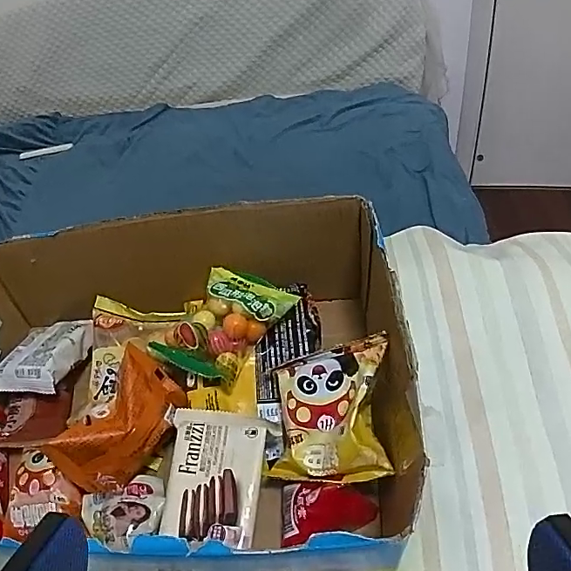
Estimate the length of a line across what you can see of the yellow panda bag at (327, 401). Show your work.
True span ≈ 9.3 cm
Opposite edges: (325, 350), (331, 480)
Span in the image = √((331 − 325)² + (480 − 350)²) = 130 px
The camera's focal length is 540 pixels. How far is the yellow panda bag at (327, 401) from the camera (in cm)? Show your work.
Depth = focal length × true span / span in the image = 540 × 9.3 / 130 = 38.6 cm
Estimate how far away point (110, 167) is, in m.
1.16
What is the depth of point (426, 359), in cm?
46.4
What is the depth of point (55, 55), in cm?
128.9
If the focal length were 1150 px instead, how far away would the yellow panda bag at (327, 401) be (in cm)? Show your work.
Depth = focal length × true span / span in the image = 1150 × 9.3 / 130 = 82.3 cm
